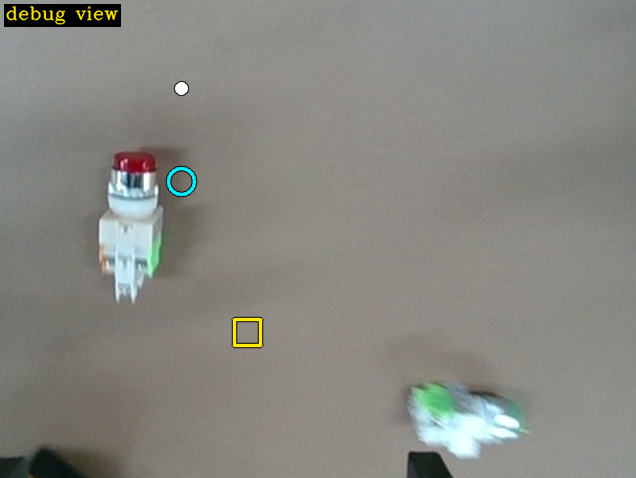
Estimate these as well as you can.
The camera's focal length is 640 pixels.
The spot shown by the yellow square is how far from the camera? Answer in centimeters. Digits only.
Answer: 41.5
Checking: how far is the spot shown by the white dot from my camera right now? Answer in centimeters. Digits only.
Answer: 35.7
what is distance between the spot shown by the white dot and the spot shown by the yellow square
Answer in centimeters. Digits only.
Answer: 16.0
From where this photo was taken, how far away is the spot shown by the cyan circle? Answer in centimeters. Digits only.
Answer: 37.6
